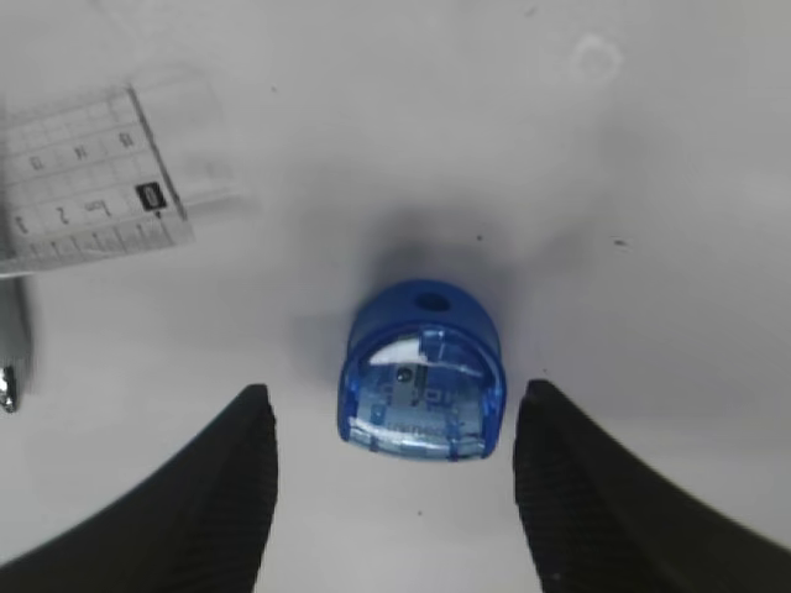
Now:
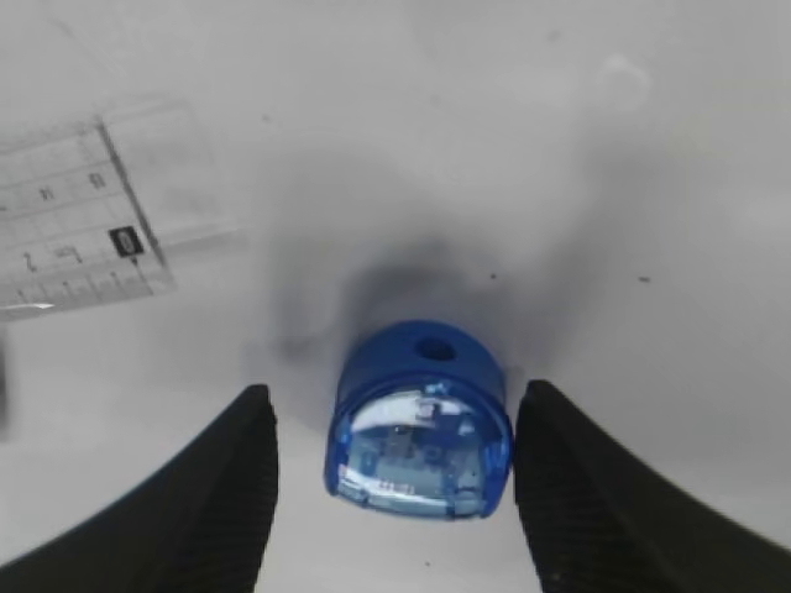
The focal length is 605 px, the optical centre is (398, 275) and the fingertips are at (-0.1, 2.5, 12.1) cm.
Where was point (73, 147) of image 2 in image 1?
[106, 109]
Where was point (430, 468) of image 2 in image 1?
[433, 415]
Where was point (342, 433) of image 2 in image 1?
[352, 380]
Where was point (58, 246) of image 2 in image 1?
[89, 200]
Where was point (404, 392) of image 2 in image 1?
[406, 339]
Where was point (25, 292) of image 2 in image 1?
[57, 243]
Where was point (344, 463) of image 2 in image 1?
[354, 413]
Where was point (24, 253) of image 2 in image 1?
[57, 207]
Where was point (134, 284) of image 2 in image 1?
[157, 236]
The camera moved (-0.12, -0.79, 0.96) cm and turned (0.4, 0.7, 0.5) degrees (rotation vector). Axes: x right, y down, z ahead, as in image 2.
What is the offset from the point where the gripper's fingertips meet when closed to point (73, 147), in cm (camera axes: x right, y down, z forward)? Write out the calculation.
Same point in image 1: (106, 109)
Lens distortion: small
Corrected for the turn = (106, 109) rotated by (-0.4, -0.7, -0.5) degrees = (96, 115)
Shift in y = 115 - 147 = -32 px
Pixels from centre = 115 - 275 = -160 px
Depth = (focal length · move down - pixels from centre · move ahead) / shift = (605 · (-0.79) - (-160) · 0.96) / (-32) = (-477.95 - (-153.6)) / (-32) = -324.35 / (-32) = 10.1 cm
Right of the camera = (x - centre x) · depth / focal length = (73 - 398) · 10.1 / 605 = -5.4 cm
Down from the camera = (y - centre y) · depth / focal length = (147 - 275) · 10.1 / 605 = -2.1 cm
Offset = (right, down, depth) - fingertips = (-5.4, -2.1, 10.1) - (-0.1, 2.5, 12.1) = (-5.3, -4.6, -2.0) cm
Would closing now pinch that exact spot? no
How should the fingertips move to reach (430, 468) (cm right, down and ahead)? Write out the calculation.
Same point in image 1: (433, 415)
Lens distortion: small
Corrected for the turn = (433, 415) rotated by (-0.4, -0.7, -0.5) degrees = (427, 419)
Shift in y = 419 - 468 = -49 px
Pixels from centre = 419 - 275 = 144 px
Depth = (focal length · move down - pixels from centre · move ahead) / shift = (605 · (-0.79) - 144 · 0.96) / (-49) = (-477.95 - 138.24) / (-49) = -616.19 / (-49) = 12.6 cm
Right of the camera = (x - centre x) · depth / focal length = (430 - 398) · 12.6 / 605 = 0.7 cm
Down from the camera = (y - centre y) · depth / focal length = (468 - 275) · 12.6 / 605 = 4.0 cm
Offset = (right, down, depth) - fingertips = (0.7, 4.0, 12.6) - (-0.1, 2.5, 12.1) = (0.8, 1.5, 0.5) cm
Would closing now pinch that exact spot? maybe
